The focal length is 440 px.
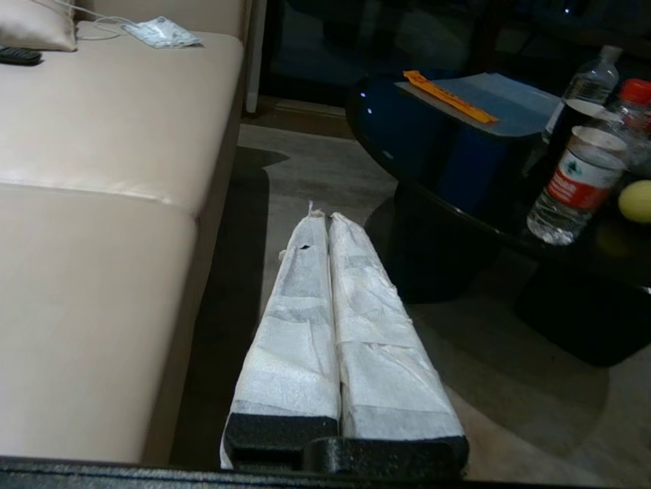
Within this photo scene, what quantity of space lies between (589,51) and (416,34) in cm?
76.8

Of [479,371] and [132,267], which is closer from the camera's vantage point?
[132,267]

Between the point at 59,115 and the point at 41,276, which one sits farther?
the point at 59,115

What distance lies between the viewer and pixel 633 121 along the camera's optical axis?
0.537 metres

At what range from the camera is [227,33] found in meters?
1.140

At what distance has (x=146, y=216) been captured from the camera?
0.518 metres

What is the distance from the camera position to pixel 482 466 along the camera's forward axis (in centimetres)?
82.8

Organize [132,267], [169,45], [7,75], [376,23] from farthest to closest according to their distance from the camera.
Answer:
[376,23], [169,45], [7,75], [132,267]

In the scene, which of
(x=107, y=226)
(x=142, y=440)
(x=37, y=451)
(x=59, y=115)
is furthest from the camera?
(x=59, y=115)

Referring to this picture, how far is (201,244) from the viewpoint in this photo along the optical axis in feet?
1.938

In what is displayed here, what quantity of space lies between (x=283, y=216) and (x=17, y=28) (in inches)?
30.42

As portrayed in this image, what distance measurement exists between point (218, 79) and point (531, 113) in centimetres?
73.8

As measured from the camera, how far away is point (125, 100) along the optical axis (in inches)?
28.88

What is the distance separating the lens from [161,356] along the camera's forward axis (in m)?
0.374

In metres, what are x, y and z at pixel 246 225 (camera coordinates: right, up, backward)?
(-0.231, 0.054, -1.247)

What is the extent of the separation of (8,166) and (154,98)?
0.296 m

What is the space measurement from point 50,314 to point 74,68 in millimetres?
630

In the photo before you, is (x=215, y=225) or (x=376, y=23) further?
(x=376, y=23)

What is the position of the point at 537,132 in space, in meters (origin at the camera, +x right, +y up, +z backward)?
(0.449, 0.238, -0.990)

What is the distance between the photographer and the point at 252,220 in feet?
4.166

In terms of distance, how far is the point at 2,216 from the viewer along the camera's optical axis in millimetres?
458

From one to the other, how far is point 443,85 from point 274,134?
791 millimetres

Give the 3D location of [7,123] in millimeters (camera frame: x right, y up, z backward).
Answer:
(-477, 182, -615)
